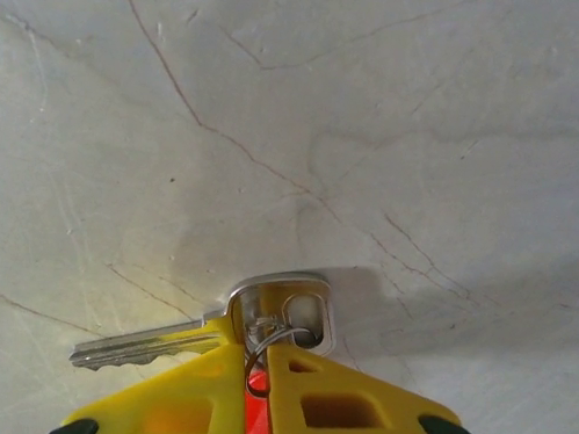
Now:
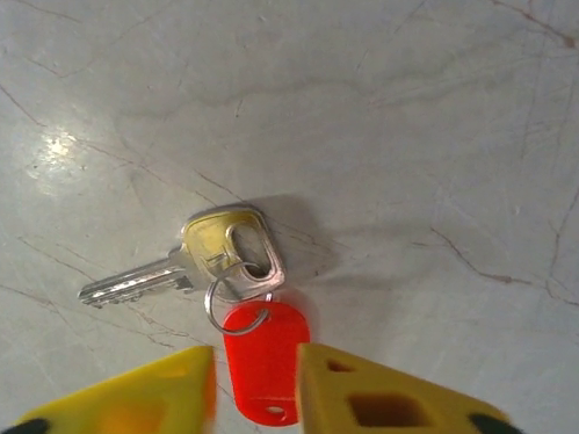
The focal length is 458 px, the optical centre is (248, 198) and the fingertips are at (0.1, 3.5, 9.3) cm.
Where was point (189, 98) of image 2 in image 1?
[420, 127]
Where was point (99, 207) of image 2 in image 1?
[240, 239]
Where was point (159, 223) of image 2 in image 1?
[308, 264]
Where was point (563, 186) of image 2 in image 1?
out of view
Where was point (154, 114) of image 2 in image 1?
[367, 139]
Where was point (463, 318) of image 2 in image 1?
[561, 372]
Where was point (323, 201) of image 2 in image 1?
[500, 258]
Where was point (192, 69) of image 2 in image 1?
[441, 92]
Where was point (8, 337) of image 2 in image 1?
[44, 378]
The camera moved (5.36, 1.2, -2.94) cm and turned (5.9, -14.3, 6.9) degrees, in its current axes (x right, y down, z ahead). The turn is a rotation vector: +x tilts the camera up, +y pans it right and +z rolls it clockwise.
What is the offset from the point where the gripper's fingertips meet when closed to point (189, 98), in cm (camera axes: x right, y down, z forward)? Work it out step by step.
Same point in image 1: (420, 127)
Lens distortion: small
With the camera's turn undone = (420, 127) rotated by (-5.9, 14.3, -6.9) degrees = (555, 138)
Parallax in x = 555 - 189 = 366 px
Pixels from centre = 555 - 248 = 307 px
Depth = (focal length × move right - pixels from centre × move ahead) / parallax = (458 × 5.36 - 307 × (-2.94)) / 366 = (2454.88 - (-902.58)) / 366 = 3357.46 / 366 = 9.2 cm
Right of the camera = (x - centre x) × depth / focal length = (189 - 248) × 9.2 / 458 = -1.2 cm
Down from the camera = (y - centre y) × depth / focal length = (98 - 198) × 9.2 / 458 = -2.0 cm
From the fingertips = (right, down, depth) - fingertips = (-1.2, -2.0, 9.2) - (0.1, 3.5, 9.3) = (-1.3, -5.5, -0.1) cm
Would closing now pinch that exact spot? no
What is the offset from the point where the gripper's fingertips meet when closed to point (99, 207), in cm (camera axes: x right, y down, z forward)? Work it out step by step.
Same point in image 1: (240, 239)
Lens distortion: small
With the camera's turn undone = (240, 239) rotated by (-5.9, 14.3, -6.9) degrees = (365, 283)
Parallax in x = 365 - 99 = 266 px
Pixels from centre = 365 - 248 = 117 px
Depth = (focal length × move right - pixels from centre × move ahead) / parallax = (458 × 5.36 - 117 × (-2.94)) / 266 = (2454.88 - (-343.98)) / 266 = 2798.86 / 266 = 10.5 cm
Right of the camera = (x - centre x) × depth / focal length = (99 - 248) × 10.5 / 458 = -3.4 cm
Down from the camera = (y - centre y) × depth / focal length = (207 - 198) × 10.5 / 458 = 0.2 cm
From the fingertips = (right, down, depth) - fingertips = (-3.4, 0.2, 10.5) - (0.1, 3.5, 9.3) = (-3.5, -3.3, 1.2) cm
Would closing now pinch that exact spot? no
